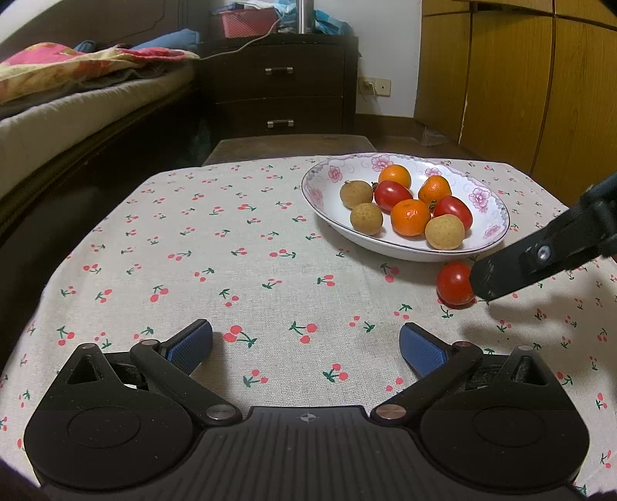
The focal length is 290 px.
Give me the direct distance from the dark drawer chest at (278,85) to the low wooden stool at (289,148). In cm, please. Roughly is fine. 61
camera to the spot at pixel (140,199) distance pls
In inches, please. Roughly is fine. 12
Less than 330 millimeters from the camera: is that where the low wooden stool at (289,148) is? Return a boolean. False
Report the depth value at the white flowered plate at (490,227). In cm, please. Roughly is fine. 21
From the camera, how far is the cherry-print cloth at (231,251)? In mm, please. 218
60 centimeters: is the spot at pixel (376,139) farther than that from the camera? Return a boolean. True
